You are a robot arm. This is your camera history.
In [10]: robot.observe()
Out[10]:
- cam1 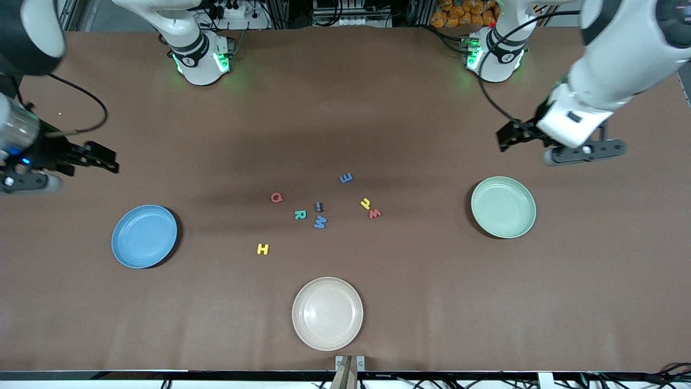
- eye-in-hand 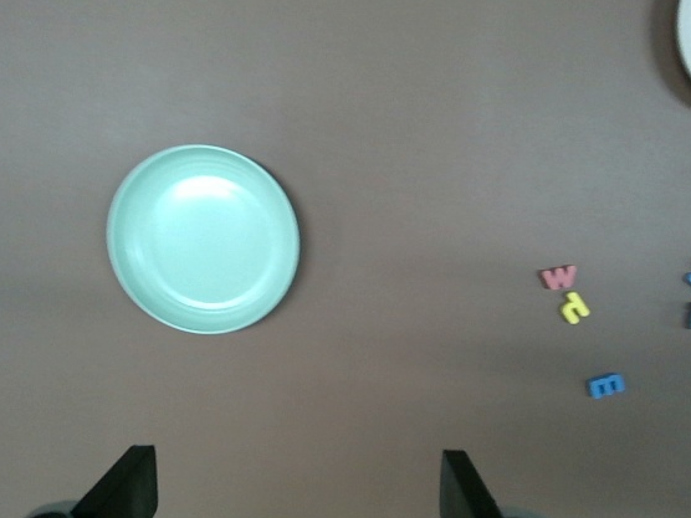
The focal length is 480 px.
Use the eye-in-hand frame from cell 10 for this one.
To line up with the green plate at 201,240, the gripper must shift left.
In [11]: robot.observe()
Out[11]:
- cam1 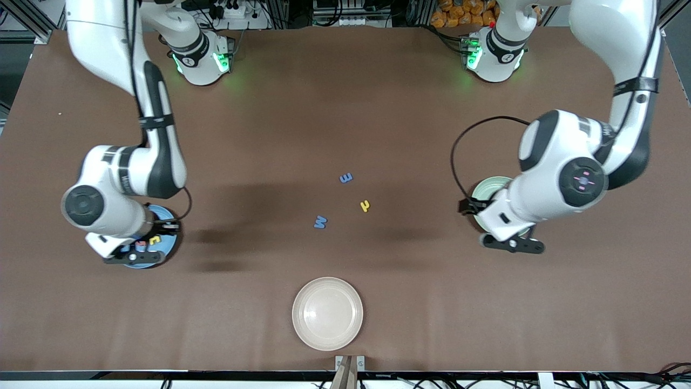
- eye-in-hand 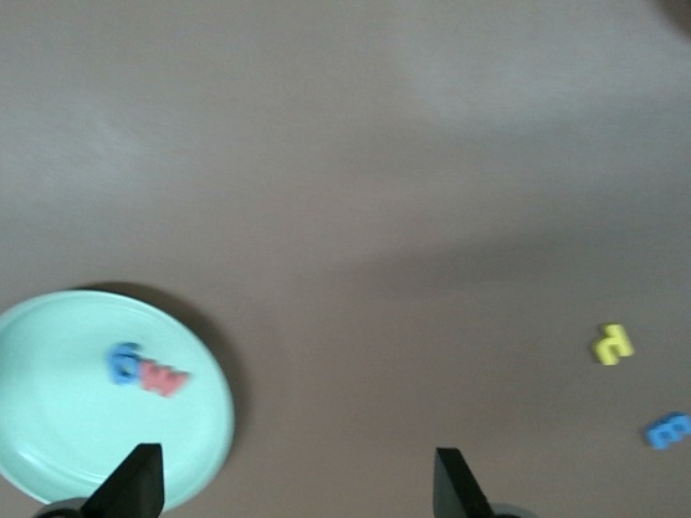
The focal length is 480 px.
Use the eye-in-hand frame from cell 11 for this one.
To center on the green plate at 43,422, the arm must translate left.
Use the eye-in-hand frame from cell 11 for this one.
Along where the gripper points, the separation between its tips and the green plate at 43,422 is 227 millimeters.
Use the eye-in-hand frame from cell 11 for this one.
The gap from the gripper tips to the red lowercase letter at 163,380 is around 251 millimeters.
